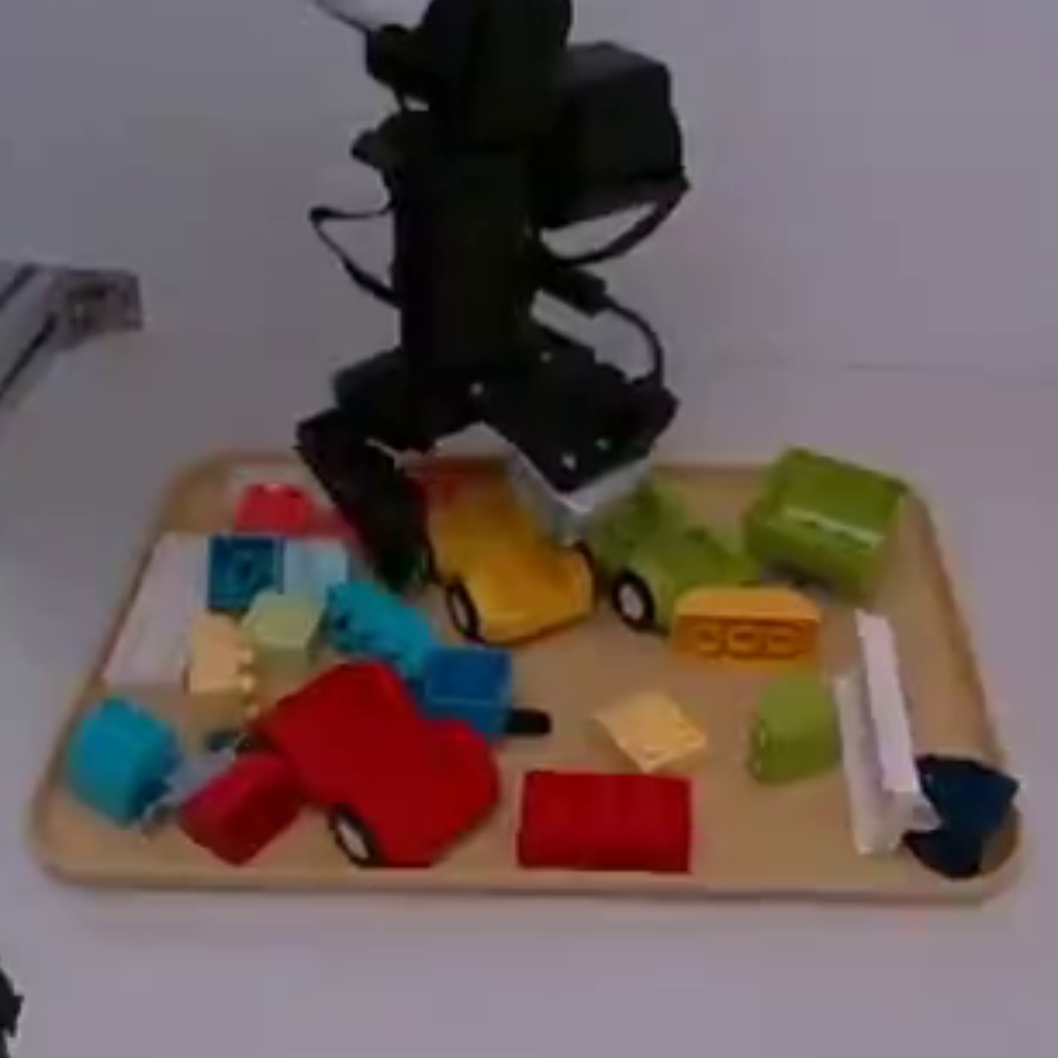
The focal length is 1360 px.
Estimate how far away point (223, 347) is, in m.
0.803
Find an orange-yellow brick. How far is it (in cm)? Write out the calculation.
Position in the image: (748, 627)
Opposite edges: (672, 624), (821, 624)
Apparent size = 821 − 672 = 149 px
True size ≈ 6.4 cm
Distance = focal length × true size ÷ apparent size = 1360 × 6.4 ÷ 149 = 58.4 cm
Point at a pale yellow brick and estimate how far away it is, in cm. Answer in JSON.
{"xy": [655, 727], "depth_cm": 54.6}
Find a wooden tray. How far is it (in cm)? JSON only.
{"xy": [482, 879], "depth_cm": 49.6}
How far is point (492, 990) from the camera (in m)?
0.470
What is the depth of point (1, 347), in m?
0.735
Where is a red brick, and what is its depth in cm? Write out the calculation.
Position in the image: (603, 821)
Opposite edges: (520, 822), (693, 822)
Apparent size = 693 − 520 = 173 px
True size ≈ 6.4 cm
Distance = focal length × true size ÷ apparent size = 1360 × 6.4 ÷ 173 = 50.3 cm
